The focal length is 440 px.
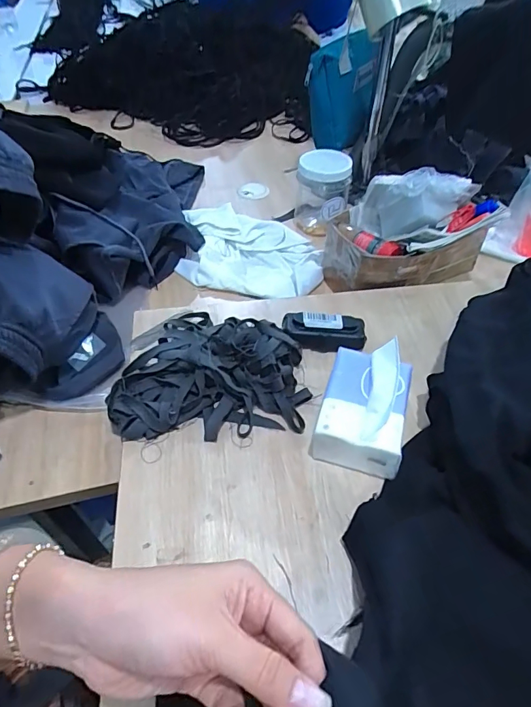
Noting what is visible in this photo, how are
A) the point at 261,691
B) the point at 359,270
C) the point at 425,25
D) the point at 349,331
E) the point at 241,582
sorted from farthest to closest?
the point at 425,25
the point at 359,270
the point at 349,331
the point at 241,582
the point at 261,691

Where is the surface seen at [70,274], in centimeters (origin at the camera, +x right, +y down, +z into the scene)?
(-25.5, -10.3, 57.7)

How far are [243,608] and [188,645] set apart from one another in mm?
36

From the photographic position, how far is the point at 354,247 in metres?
0.64

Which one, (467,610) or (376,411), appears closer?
(467,610)

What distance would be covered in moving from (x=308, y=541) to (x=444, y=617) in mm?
126

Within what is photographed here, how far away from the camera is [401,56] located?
0.74 meters

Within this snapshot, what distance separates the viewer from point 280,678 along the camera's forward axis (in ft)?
0.66

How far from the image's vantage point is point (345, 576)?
39.6cm

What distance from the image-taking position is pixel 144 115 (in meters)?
1.25

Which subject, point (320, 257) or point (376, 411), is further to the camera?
point (320, 257)

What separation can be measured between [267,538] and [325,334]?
0.26 metres

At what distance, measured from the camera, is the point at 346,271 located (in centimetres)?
66.8

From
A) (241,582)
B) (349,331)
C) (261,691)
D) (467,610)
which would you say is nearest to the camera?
(261,691)

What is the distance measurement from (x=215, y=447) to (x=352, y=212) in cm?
45.0

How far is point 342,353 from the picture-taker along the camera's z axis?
0.50 m

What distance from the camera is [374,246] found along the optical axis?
65.6 cm

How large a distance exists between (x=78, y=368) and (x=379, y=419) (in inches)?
15.87

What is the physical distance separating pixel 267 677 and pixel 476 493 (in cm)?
27.5

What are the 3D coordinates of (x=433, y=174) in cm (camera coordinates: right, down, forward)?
(24.1, -25.7, 63.3)

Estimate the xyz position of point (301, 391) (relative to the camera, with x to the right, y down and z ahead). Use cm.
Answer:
(4.2, 4.4, 51.3)

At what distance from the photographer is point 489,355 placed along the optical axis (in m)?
0.45

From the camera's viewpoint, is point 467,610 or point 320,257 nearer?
point 467,610
